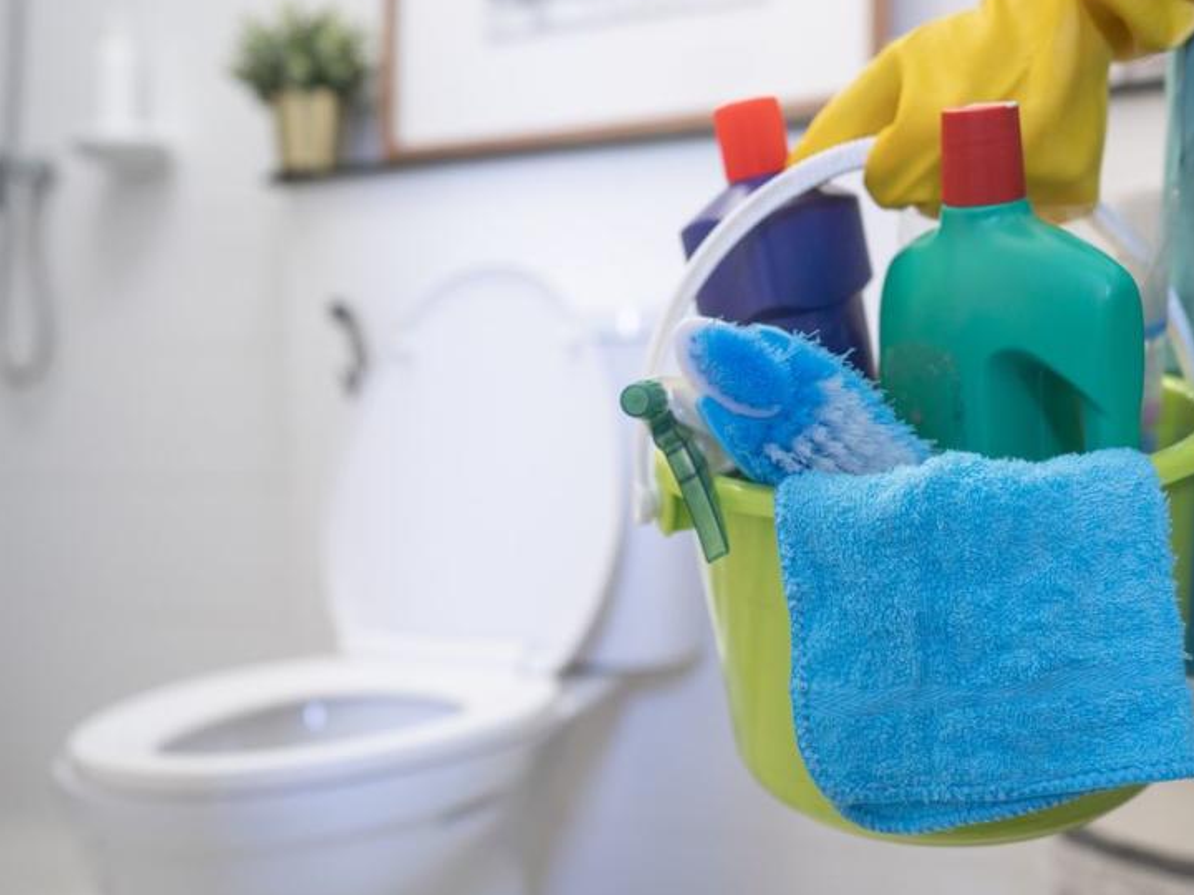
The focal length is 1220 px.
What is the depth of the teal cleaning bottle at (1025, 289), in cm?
49.5
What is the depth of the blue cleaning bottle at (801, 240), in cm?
58.0
